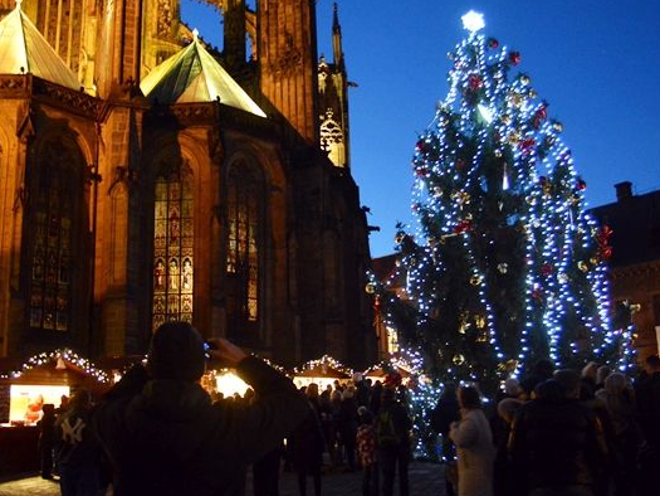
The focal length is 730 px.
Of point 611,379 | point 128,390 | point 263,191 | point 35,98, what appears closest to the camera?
point 128,390

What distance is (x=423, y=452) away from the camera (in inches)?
715

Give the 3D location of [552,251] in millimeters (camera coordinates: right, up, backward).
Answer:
(5072, -77, -17185)

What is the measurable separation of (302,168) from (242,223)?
3.98 meters

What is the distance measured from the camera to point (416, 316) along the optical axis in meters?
17.2

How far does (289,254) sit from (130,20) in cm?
975

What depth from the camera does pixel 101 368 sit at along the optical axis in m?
20.7

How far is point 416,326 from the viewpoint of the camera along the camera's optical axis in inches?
678

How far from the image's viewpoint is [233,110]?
26243mm

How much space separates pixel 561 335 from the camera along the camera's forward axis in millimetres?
16928

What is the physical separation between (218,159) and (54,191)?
5545 millimetres

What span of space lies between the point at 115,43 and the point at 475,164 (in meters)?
13.2

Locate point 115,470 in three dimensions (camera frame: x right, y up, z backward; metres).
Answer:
(-0.70, -0.72, -2.33)

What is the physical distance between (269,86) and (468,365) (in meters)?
17.4

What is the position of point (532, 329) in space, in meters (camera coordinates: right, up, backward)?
(4.48, -1.81, -16.61)

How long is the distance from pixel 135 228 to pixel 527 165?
12.0 metres

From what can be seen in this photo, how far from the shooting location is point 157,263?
25015 mm

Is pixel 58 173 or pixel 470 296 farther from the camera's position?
pixel 58 173

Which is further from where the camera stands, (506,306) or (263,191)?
(263,191)

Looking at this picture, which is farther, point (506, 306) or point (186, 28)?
point (186, 28)

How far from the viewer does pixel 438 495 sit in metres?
11.8

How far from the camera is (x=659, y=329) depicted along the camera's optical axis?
20.7m

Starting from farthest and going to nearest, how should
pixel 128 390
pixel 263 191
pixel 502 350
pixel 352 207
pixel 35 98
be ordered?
pixel 352 207
pixel 263 191
pixel 35 98
pixel 502 350
pixel 128 390
